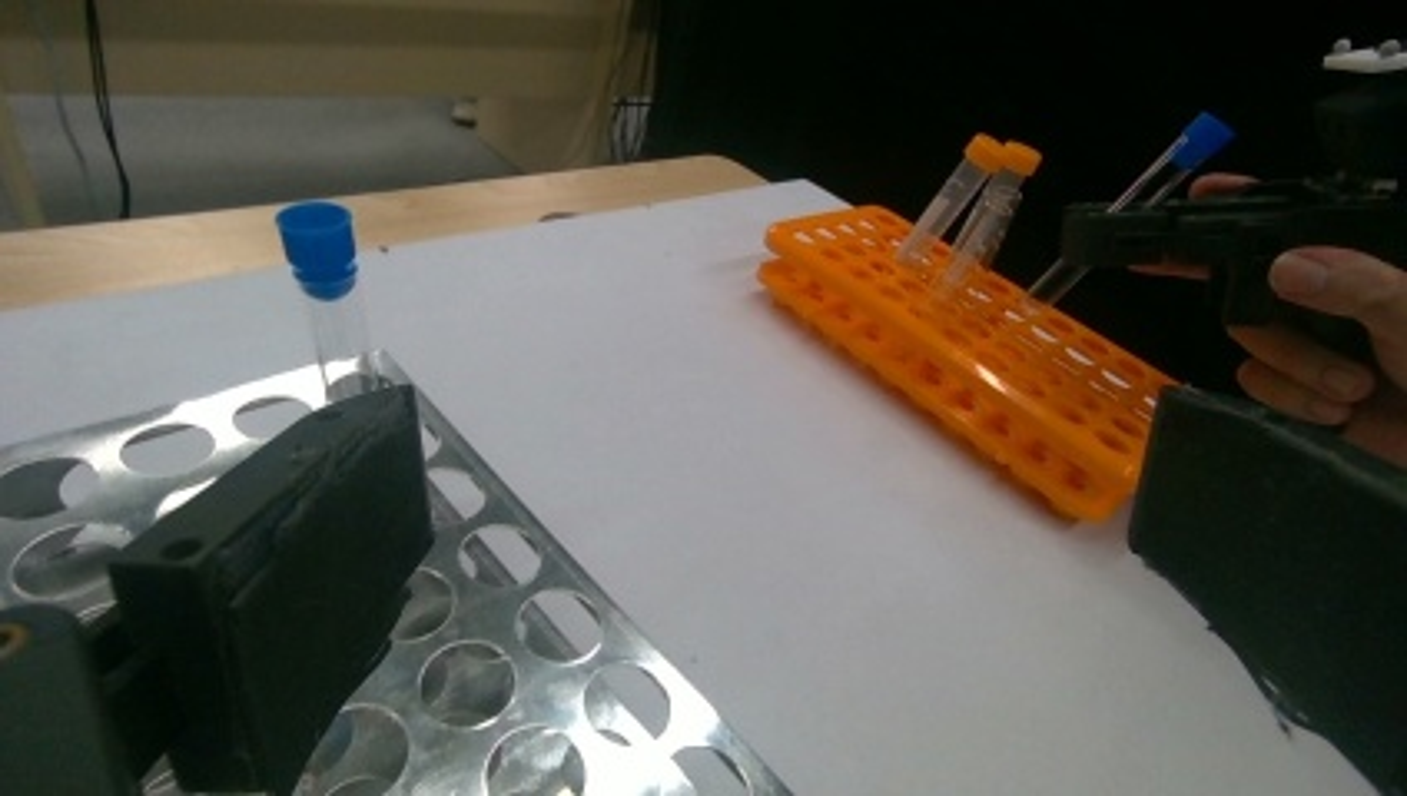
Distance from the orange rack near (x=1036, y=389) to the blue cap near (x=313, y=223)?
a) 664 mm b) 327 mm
b
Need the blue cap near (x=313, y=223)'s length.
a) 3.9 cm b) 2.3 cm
b
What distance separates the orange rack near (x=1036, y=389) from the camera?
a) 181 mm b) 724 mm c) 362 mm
c
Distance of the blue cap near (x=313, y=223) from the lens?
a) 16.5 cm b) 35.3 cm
a
